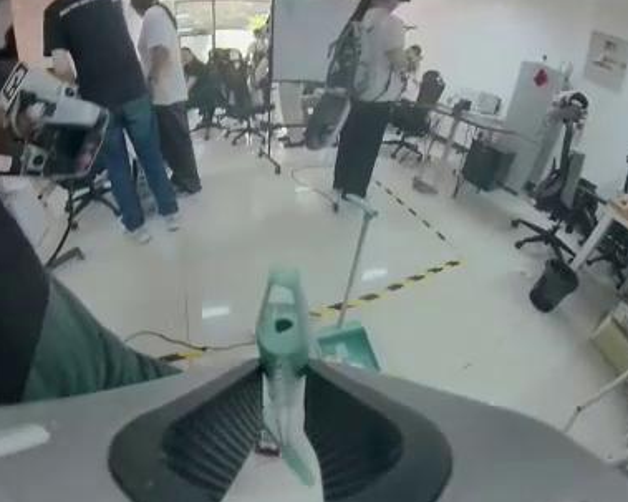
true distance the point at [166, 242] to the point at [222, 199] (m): 0.63
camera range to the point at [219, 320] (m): 1.12
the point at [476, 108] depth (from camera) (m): 2.59
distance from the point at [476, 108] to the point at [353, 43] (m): 2.18
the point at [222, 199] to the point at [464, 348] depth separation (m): 0.82
